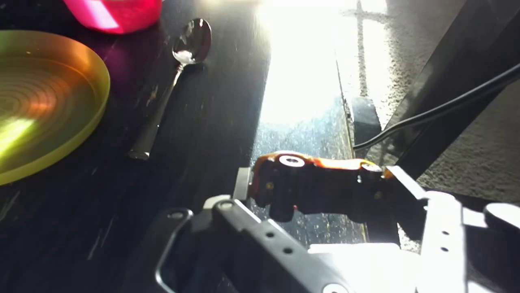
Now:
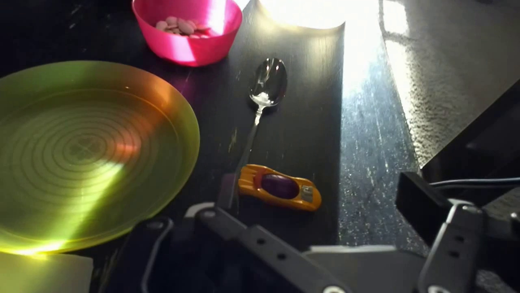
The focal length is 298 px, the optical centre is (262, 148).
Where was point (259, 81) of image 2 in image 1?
[180, 37]
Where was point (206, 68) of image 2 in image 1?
[135, 35]
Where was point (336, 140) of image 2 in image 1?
[259, 91]
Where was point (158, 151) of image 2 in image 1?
[73, 108]
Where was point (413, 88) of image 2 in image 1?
[392, 63]
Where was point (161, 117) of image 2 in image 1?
[80, 78]
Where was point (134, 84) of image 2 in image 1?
[53, 50]
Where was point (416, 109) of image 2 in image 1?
[395, 84]
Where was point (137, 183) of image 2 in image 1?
[47, 135]
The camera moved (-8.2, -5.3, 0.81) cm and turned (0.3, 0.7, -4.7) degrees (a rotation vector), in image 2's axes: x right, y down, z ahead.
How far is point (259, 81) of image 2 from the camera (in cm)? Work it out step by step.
In image 1: (180, 37)
Lens distortion: small
Corrected for the turn = (180, 37) rotated by (-0.3, -0.7, 4.7) degrees = (186, 32)
Parallax in x = 186 - 259 = -73 px
Pixels from centre = 186 - 262 = -76 px
Depth = (focal length * move right - pixels from centre * move ahead) / parallax = (298 * (-8.2) - (-76) * 0.81) / (-73) = (-2443.6 - (-61.56)) / (-73) = -2382.04 / (-73) = 32.6 cm
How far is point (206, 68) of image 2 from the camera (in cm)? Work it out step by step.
In image 1: (135, 35)
Lens distortion: small
Corrected for the turn = (135, 35) rotated by (-0.3, -0.7, 4.7) degrees = (141, 26)
Parallax in x = 141 - 206 = -65 px
Pixels from centre = 141 - 262 = -121 px
Depth = (focal length * move right - pixels from centre * move ahead) / parallax = (298 * (-8.2) - (-121) * 0.81) / (-65) = (-2443.6 - (-98.01)) / (-65) = -2345.59 / (-65) = 36.1 cm
